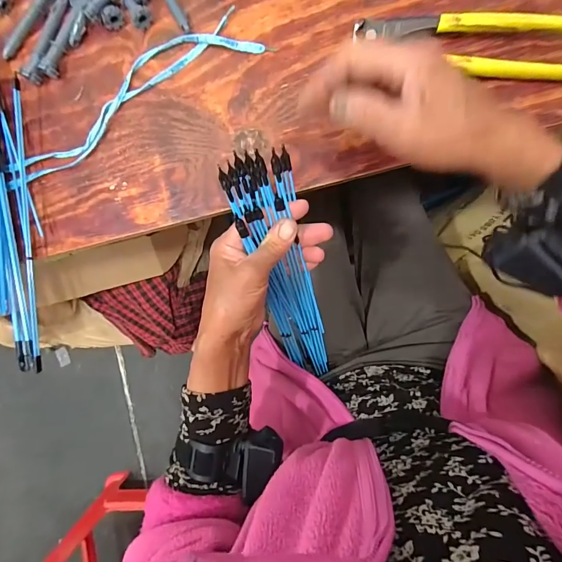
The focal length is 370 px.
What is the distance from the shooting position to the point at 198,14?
1.203 feet

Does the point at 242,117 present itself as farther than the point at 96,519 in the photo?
No

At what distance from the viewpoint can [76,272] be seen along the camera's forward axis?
1.985 feet

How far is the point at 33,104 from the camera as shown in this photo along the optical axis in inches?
15.74

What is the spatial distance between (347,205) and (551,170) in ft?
1.276

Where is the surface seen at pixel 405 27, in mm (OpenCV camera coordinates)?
(110, -225, 324)

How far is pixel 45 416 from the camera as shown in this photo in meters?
1.337

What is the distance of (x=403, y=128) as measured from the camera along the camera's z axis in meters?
0.231

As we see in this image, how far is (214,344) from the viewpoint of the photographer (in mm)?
317

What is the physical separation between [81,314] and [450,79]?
979 millimetres

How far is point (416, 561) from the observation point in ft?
0.647

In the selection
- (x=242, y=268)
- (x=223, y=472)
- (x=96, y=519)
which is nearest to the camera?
(x=242, y=268)

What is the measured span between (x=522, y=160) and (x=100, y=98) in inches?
15.62

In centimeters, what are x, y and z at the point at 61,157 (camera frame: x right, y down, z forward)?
(-23.9, -13.4, 39.5)

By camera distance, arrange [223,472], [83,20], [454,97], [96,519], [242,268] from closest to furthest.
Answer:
[454,97] → [242,268] → [223,472] → [83,20] → [96,519]

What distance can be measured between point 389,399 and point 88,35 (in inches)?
20.09

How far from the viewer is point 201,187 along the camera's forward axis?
373 millimetres

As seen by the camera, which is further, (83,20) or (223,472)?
(83,20)

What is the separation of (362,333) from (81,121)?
1.546 ft

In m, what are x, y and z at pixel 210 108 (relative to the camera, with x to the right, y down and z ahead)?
(-0.071, -0.174, 0.366)

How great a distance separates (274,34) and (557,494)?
419 mm

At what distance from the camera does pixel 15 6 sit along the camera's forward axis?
1.320ft

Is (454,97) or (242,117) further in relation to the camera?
(242,117)
